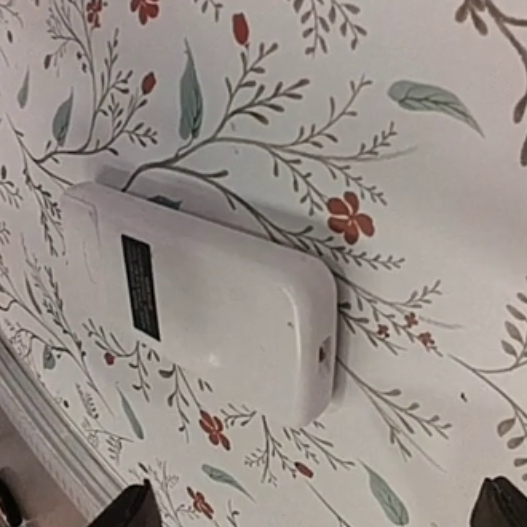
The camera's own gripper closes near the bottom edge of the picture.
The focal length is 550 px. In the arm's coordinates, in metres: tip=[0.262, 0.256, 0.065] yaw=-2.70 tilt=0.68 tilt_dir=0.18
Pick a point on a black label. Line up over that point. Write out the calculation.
Black label: pixel (138, 251)
Where the gripper would land: (449, 383)
Offset right in the picture ≈ -0.104 m
Offset up in the picture ≈ 0.024 m
Picture right, in the arm's axes = (cos(yaw), sin(yaw)) = (cos(-2.70), sin(-2.70)) = (-0.904, -0.427)
Picture up, in the arm's axes = (-sin(yaw), cos(yaw)) = (0.427, -0.904)
Move = offset right × picture right + offset up × picture up = -0.104 × (-0.904, -0.427) + 0.024 × (0.427, -0.904) = (0.104, 0.023) m
Target = tip + move = (0.262, 0.256) + (0.104, 0.023) = (0.366, 0.279) m
Length of the move = √(0.104² + 0.023²) = 0.107 m
Lined up before the move (within 0.02 m)? 0.107 ≥ 0.02, so no
